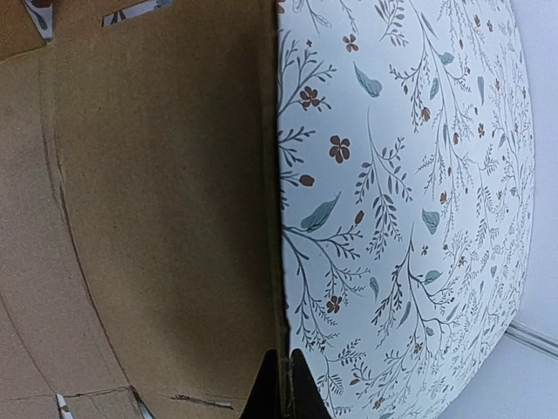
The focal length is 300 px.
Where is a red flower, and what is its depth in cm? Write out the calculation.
Position in the image: (340, 152)
Edge pixels: (340, 140), (340, 163)
Size in the image = 163 - 140 = 23 px
True size ≈ 1.4 cm
Depth = focal length * true size / size in the image = 300 * 1.4 / 23 = 18.3 cm
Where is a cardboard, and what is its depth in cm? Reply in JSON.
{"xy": [136, 262], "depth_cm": 12.0}
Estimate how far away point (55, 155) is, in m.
0.10
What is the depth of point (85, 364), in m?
0.12
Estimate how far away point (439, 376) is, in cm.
34.0
